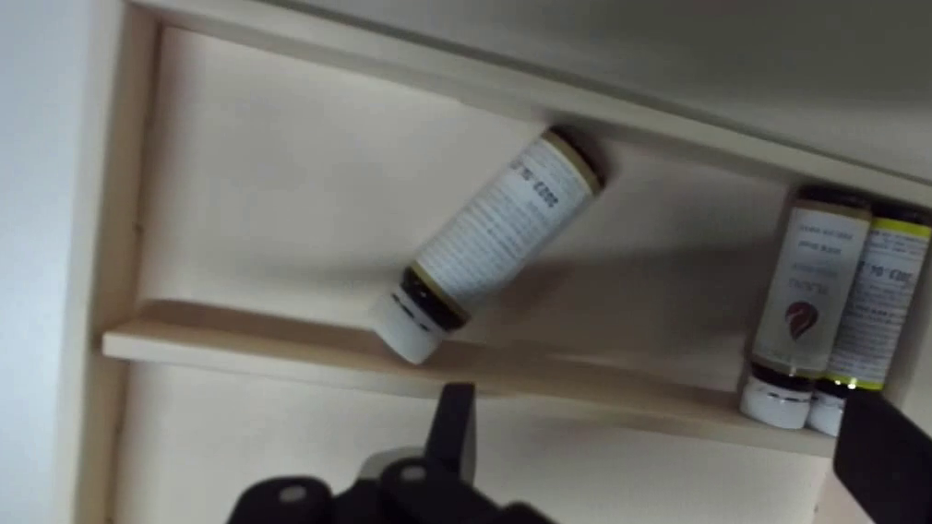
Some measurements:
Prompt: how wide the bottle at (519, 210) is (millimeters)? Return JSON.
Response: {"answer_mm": 24}

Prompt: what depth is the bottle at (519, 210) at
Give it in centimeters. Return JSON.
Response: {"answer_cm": 19.3}

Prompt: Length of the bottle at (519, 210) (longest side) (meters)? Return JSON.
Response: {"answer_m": 0.079}

